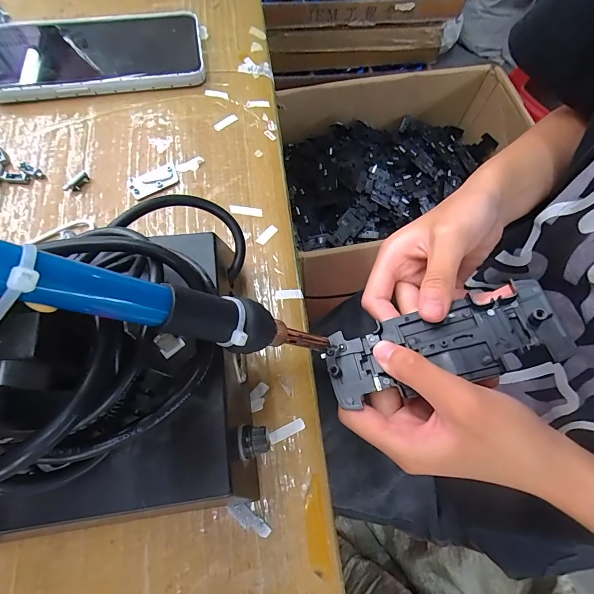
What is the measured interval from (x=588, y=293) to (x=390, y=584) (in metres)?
0.62

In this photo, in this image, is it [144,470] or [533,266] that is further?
[533,266]

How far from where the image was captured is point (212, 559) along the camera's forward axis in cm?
17.1

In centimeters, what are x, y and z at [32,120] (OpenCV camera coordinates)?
(-20.1, -13.4, 25.6)

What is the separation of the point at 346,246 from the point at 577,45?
0.46 metres

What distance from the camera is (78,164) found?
24.4cm

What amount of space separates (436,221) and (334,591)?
208 mm

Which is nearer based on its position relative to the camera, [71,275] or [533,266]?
[71,275]

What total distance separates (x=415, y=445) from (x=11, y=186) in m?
0.31

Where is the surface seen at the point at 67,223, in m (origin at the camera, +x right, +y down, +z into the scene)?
(-0.152, -0.049, 0.225)

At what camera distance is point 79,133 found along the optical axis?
25.5 cm

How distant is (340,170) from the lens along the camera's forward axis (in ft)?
2.59

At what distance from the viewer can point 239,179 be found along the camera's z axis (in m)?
0.25

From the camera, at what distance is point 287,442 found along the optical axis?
19.2cm

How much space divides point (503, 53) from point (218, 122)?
1759 millimetres

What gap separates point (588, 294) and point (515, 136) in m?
0.89

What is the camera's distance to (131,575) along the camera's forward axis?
165mm

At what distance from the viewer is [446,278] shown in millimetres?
206

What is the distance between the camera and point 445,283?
20.5 centimetres

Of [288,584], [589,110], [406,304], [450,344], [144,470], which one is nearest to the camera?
[144,470]

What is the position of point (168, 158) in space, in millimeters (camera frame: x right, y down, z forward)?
(-94, -101, 249)

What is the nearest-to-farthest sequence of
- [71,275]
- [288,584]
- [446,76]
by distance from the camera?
[71,275] → [288,584] → [446,76]

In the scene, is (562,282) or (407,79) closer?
(562,282)
